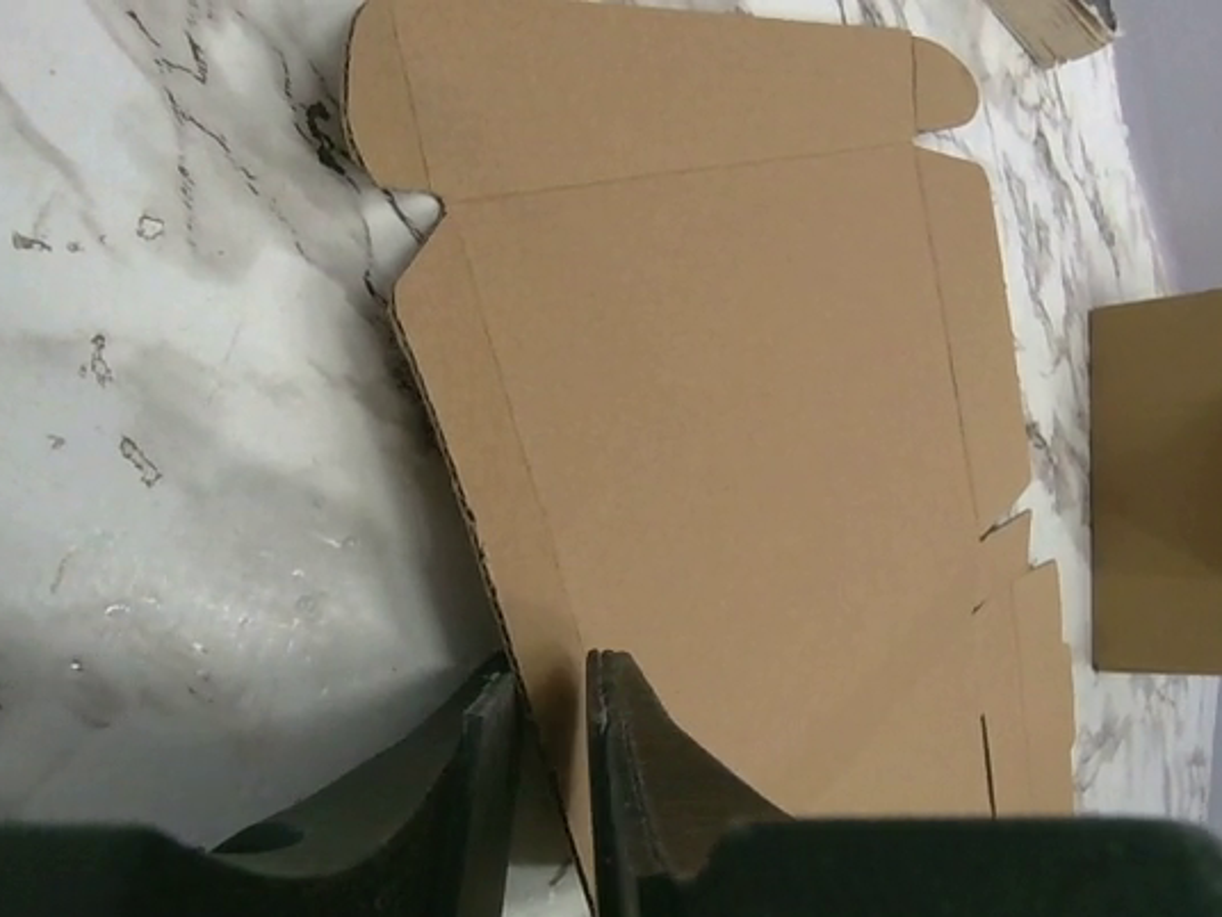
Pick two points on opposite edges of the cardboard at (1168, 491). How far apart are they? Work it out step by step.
Actual size ≈ 17.9 cm
Edge pixels: (1168, 299), (1168, 671)
Size in the image = 671 − 299 = 372 px
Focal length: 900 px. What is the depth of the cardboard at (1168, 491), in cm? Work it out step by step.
Depth = focal length × actual size / size in the image = 900 × 17.9 / 372 = 43.3 cm
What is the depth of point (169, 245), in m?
0.109
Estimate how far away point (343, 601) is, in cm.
12.9
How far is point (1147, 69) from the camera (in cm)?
49.8
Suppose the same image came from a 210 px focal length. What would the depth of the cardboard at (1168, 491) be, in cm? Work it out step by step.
Depth = focal length × actual size / size in the image = 210 × 17.9 / 372 = 10.1 cm
